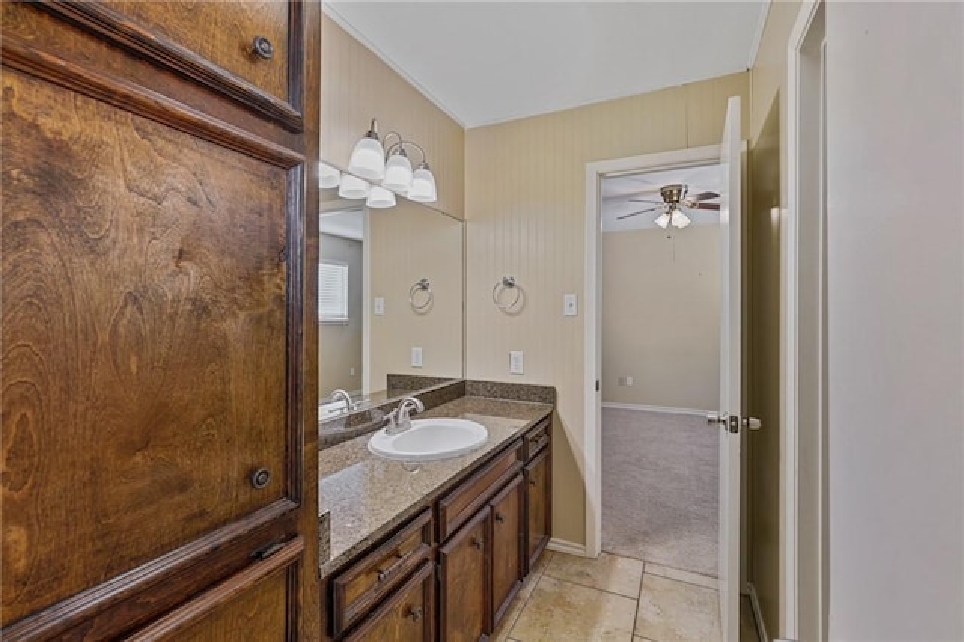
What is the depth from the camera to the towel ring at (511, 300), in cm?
258.2
